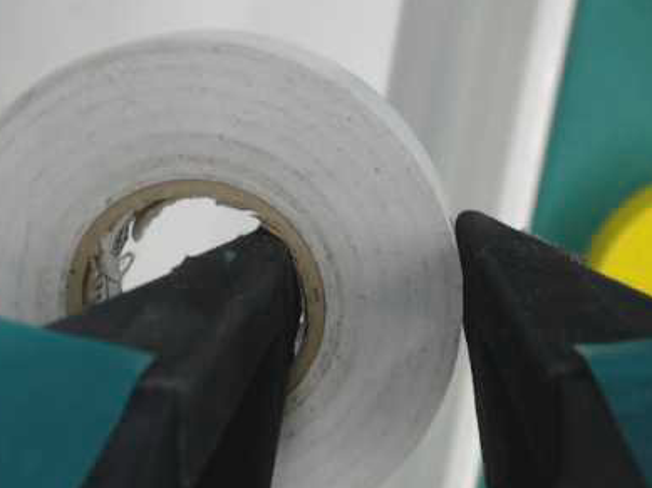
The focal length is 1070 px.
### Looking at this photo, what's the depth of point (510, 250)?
Point (510, 250) sits about 127 millimetres away.

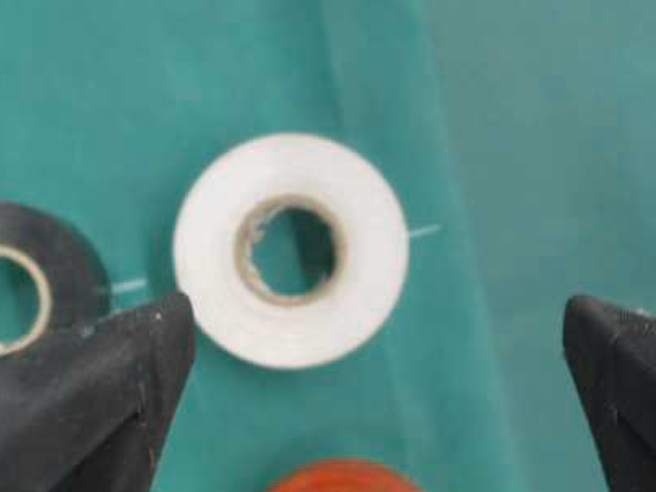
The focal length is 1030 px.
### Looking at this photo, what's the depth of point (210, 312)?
Point (210, 312) sits about 346 millimetres away.

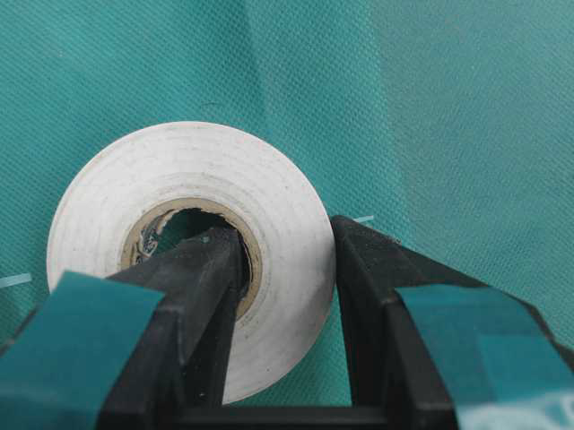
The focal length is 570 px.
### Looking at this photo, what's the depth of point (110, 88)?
Point (110, 88) sits about 160 millimetres away.

